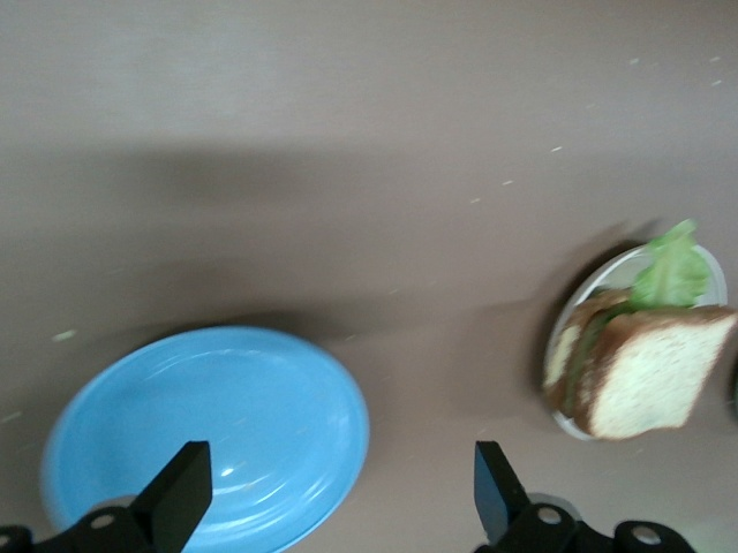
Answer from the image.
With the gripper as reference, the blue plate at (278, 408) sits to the left.
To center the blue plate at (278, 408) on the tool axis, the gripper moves 2.3 in left and 1.7 in down.
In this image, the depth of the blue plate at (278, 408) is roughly 12.7 in.
